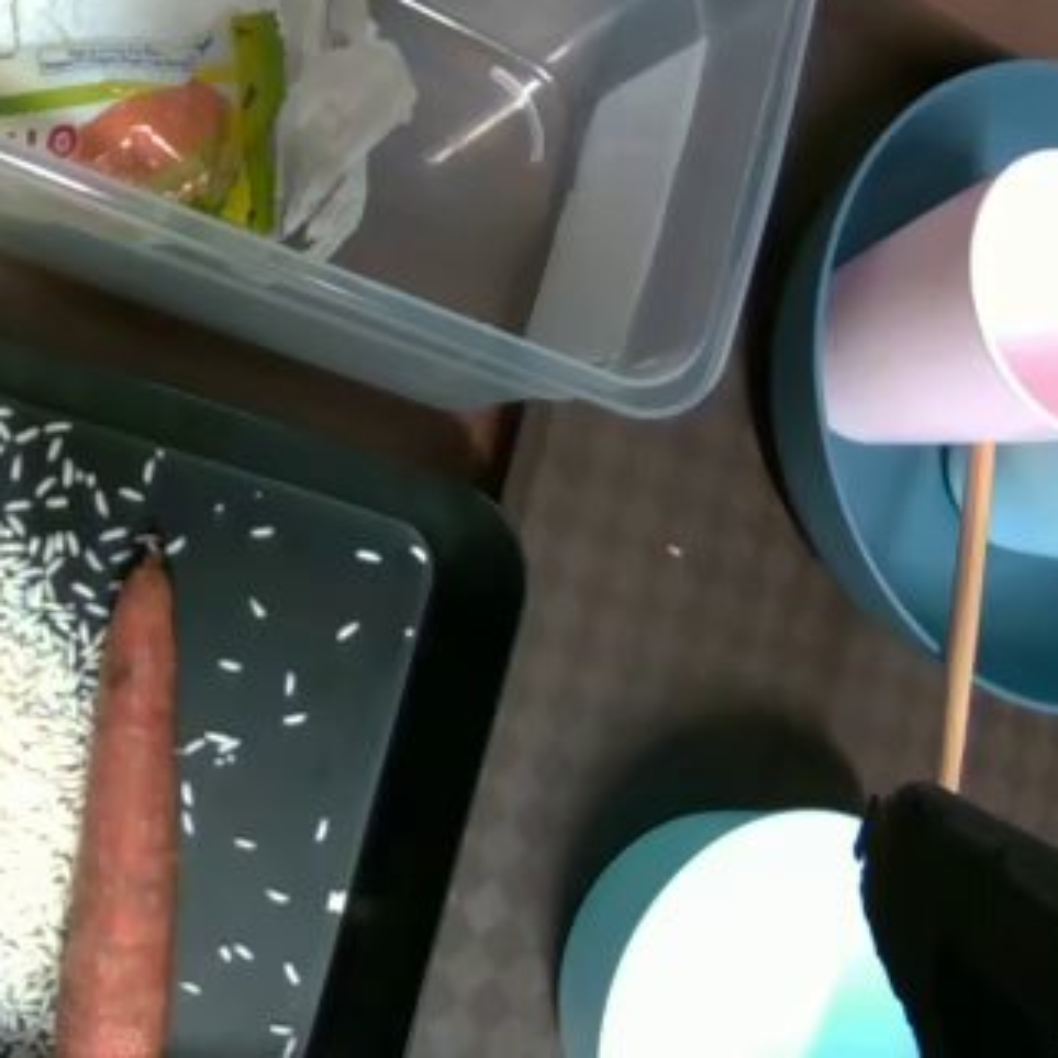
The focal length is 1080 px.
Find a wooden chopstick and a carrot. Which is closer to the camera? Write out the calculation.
Wooden chopstick: at (967, 608), depth ~ 29.1 cm
Carrot: at (117, 957), depth ~ 25.0 cm
Comparison: 25.0 < 29.1
Answer: carrot
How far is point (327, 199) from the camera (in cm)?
25.7
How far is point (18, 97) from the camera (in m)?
0.24
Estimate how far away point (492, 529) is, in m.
0.28
